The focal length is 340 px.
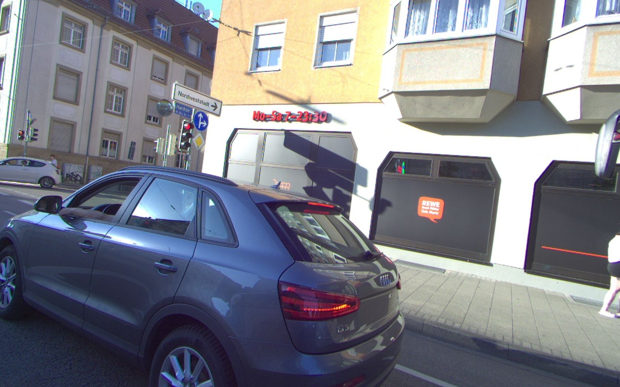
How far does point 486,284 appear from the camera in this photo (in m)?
7.52

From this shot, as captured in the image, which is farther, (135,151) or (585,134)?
(135,151)

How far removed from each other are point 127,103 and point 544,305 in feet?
94.5

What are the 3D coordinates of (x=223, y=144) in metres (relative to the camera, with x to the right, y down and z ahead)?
(-3.09, -1.69, 12.26)

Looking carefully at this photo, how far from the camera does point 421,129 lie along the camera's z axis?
9.05 meters

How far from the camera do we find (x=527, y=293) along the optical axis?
7088mm

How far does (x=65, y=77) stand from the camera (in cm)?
2302

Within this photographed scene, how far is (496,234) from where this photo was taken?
320 inches

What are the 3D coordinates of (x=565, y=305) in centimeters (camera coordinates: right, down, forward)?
(477, 201, 652)

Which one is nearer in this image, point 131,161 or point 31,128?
point 31,128

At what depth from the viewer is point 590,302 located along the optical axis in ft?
23.1

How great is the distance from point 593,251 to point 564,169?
1749mm

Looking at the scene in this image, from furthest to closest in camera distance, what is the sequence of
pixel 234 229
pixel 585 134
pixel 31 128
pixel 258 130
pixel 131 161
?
pixel 131 161, pixel 31 128, pixel 258 130, pixel 585 134, pixel 234 229

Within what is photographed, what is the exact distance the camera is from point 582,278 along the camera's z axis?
24.3 ft

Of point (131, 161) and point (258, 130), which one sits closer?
point (258, 130)

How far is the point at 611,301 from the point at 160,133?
99.2ft

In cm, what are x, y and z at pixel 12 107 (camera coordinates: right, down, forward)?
(-1824, -507, 2069)

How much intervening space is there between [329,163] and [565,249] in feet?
19.7

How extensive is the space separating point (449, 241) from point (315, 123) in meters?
4.98

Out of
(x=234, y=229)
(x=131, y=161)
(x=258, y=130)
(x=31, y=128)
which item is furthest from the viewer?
(x=131, y=161)

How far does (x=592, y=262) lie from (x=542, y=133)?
283 cm

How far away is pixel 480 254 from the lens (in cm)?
831

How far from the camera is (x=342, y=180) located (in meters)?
10.1
